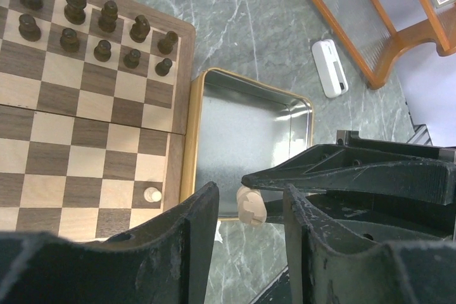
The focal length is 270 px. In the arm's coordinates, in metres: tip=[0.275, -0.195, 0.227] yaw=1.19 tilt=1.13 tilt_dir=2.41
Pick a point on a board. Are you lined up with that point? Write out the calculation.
Board: pixel (89, 114)
Going straight down, the gripper lands at: (155, 186)
Error right in the picture ≈ -0.070 m
Error up in the picture ≈ 0.071 m
Picture right, in the arm's axes = (cos(yaw), sin(yaw)) = (cos(1.19), sin(1.19)) = (0.372, 0.928)
Picture up, in the arm's axes = (-sin(yaw), cos(yaw)) = (-0.928, 0.372)
Move = error right * picture right + error up * picture up = -0.070 * (0.372, 0.928) + 0.071 * (-0.928, 0.372) = (-0.092, -0.039) m
Goal = tip + move = (0.275, -0.195) + (-0.092, -0.039) = (0.183, -0.234) m
Length of the move = sqrt((-0.092)^2 + (-0.039)^2) = 0.100 m
Lined up (within 0.02 m)? 0.100 >= 0.02, so no
